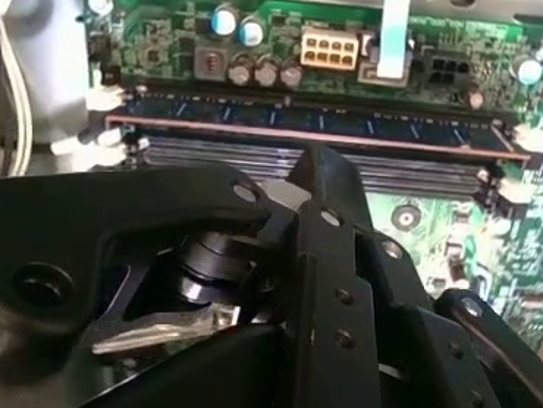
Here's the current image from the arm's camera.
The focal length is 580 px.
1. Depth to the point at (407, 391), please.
Roughly 87mm.
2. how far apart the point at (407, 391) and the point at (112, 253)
Roughly 49mm.
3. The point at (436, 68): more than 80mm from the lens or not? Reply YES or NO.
YES.
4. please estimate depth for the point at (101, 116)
Roughly 205mm.
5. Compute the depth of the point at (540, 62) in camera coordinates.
Roughly 201mm.
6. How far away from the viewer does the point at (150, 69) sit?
Roughly 211mm.
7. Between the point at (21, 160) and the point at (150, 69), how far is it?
Roughly 62mm.
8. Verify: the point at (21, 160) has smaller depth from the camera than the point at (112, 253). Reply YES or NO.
NO.
